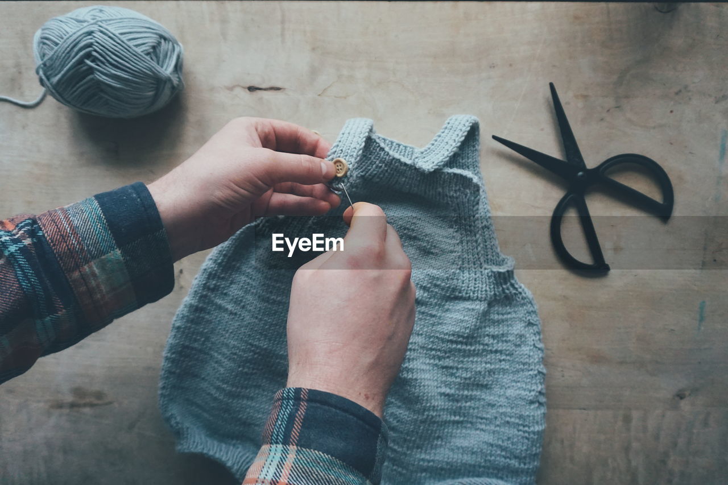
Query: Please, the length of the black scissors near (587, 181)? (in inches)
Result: At full length, the black scissors near (587, 181) measures close to 6.3 inches.
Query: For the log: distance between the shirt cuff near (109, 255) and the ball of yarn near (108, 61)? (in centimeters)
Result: Taking depth into account, the shirt cuff near (109, 255) and the ball of yarn near (108, 61) are 15.4 centimeters apart.
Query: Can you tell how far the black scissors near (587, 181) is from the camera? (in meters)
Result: From the lens, the black scissors near (587, 181) is about 0.484 meters away.
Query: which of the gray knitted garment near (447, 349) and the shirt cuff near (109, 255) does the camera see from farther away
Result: In this photo, of the gray knitted garment near (447, 349) and the shirt cuff near (109, 255), the more distant one is the gray knitted garment.
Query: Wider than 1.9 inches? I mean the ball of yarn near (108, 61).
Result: yep
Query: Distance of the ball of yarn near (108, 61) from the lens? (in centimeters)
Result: The ball of yarn near (108, 61) appears at a camera distance of 43.6 centimeters.
